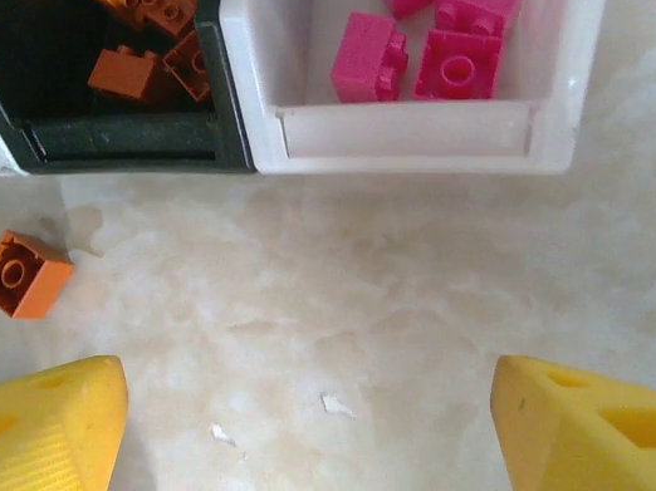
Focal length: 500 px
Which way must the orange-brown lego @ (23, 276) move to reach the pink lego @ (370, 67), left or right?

right

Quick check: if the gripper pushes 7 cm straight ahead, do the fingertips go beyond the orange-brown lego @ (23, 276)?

nope

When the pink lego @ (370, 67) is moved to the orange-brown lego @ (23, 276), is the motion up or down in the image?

down

